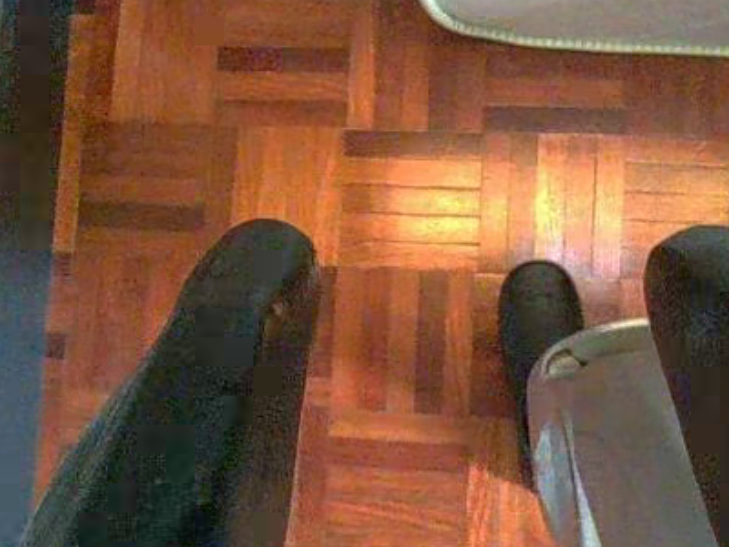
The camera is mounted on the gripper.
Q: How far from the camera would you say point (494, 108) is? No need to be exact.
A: Around 64 centimetres.
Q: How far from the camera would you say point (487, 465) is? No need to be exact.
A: Around 64 centimetres.
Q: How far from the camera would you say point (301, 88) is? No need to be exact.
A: Around 67 centimetres.
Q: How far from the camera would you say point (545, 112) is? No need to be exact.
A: Around 63 centimetres.
